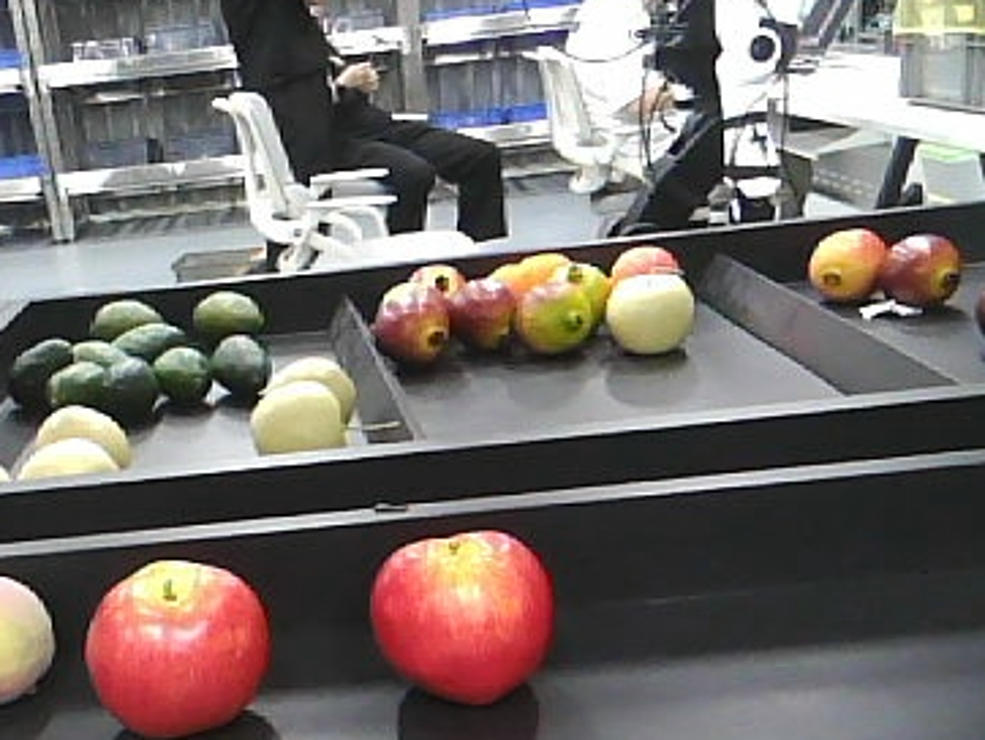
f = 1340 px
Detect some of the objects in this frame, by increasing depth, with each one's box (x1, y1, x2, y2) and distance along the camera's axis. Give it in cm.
- red apple: [84, 560, 269, 737], 68.3 cm
- red apple: [370, 531, 555, 705], 68.5 cm
- dark red apple: [879, 234, 963, 310], 133.8 cm
- red apple: [370, 283, 449, 365], 134.9 cm
- red apple: [446, 278, 517, 351], 137.5 cm
- red apple: [808, 229, 887, 305], 139.6 cm
- red apple: [610, 245, 683, 280], 144.8 cm

